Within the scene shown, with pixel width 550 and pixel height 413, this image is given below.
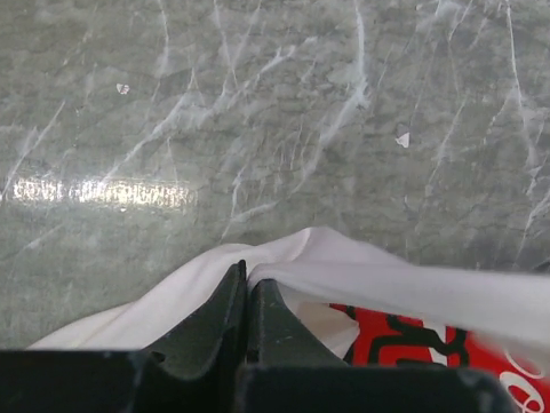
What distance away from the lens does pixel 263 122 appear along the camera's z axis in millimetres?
277

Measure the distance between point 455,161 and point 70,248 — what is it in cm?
24.6

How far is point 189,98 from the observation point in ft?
0.887

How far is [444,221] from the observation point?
29.3 cm

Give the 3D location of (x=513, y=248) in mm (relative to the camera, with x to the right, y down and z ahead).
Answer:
(161, 29, 300)

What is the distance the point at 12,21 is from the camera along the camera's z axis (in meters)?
0.257

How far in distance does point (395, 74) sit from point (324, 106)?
0.053 meters

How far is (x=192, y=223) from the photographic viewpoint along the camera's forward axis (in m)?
0.267

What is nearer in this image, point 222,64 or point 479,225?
point 222,64

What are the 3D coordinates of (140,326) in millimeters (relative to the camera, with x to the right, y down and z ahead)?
(-78, 70, 256)

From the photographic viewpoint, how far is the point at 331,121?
0.931 feet

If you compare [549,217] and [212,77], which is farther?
[549,217]

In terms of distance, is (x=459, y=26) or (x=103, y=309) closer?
(x=103, y=309)

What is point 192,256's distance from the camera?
0.266 m

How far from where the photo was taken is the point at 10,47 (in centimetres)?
25.6

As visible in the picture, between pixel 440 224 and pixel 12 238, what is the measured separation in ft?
0.856

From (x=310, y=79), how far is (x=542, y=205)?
0.180 metres

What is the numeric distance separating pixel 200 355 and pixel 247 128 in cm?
21.2

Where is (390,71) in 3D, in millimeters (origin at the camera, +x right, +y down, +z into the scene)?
(74, -87, 292)

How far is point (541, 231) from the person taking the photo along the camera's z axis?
0.996ft

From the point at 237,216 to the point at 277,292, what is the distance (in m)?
0.156
